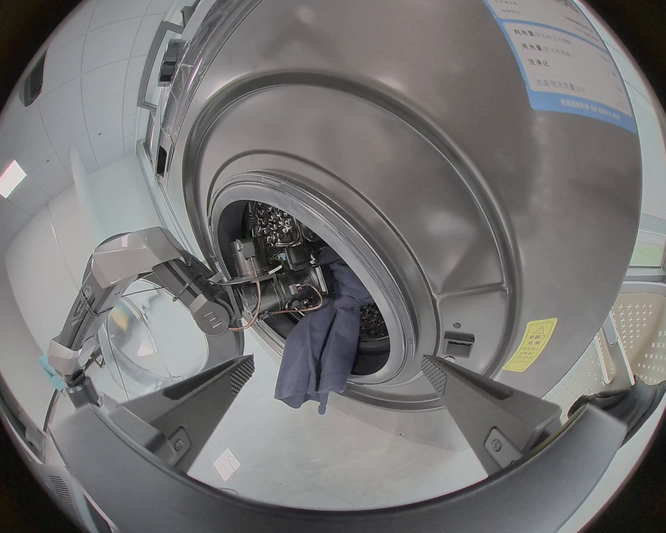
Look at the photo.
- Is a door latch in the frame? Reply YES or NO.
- YES.
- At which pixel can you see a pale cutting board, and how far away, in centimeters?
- The camera can't see the pale cutting board from here.
